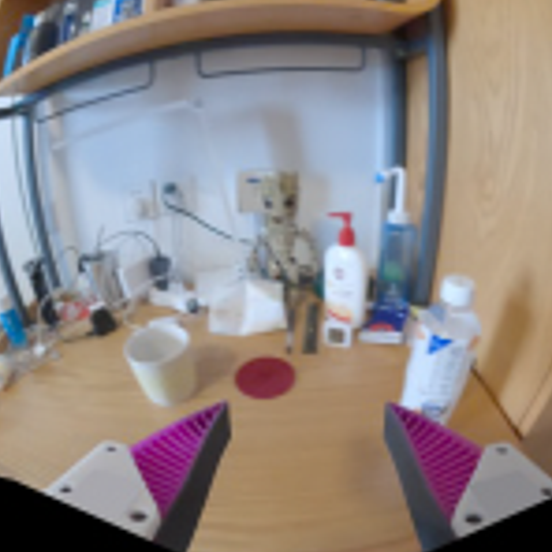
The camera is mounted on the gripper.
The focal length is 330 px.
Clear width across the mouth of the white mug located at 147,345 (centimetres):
8.5
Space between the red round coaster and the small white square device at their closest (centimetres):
7.9
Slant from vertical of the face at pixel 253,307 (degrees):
28
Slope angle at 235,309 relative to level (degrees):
64
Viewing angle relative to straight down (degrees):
63
